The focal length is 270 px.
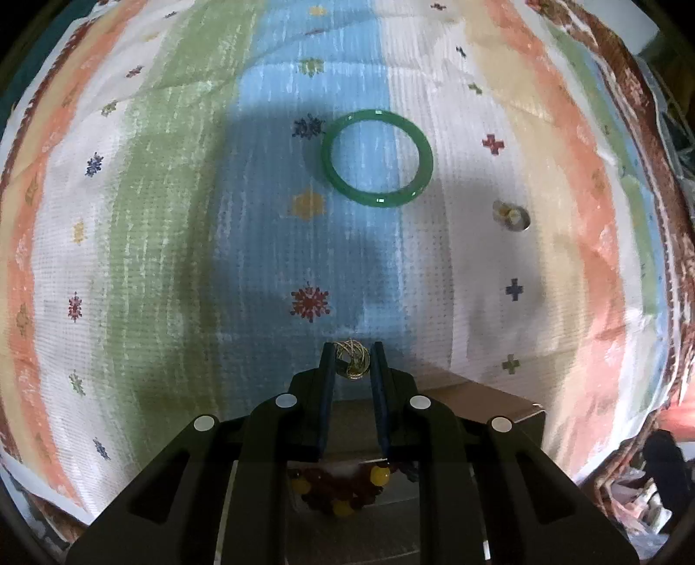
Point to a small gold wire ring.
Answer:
(353, 364)

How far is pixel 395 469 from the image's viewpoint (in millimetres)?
141

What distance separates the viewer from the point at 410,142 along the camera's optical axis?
6.36 inches

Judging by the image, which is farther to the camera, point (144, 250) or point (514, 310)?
point (514, 310)

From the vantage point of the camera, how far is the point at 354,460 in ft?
0.283

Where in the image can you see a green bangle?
[376, 158]

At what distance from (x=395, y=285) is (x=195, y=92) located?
211 millimetres

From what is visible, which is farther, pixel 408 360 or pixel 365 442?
pixel 408 360

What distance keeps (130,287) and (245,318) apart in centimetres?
8.5

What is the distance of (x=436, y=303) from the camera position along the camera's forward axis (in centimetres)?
16.1

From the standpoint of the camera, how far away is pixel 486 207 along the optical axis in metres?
0.167

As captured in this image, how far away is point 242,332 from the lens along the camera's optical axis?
0.142 metres

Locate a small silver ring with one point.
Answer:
(513, 215)

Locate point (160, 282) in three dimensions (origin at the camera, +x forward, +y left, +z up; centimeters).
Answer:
(13.3, 11.7, 0.3)

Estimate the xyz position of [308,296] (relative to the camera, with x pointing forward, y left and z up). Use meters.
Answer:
(0.150, 0.025, -0.005)

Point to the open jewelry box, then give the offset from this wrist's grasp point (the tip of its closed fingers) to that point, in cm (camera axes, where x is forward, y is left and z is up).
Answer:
[486,401], offset (-0.6, -7.4, -2.9)

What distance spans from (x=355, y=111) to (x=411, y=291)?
129 mm

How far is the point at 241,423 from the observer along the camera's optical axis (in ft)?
0.232

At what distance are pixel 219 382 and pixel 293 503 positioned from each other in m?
0.099

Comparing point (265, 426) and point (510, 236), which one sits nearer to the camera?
point (265, 426)

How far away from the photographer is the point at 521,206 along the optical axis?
17.2 centimetres
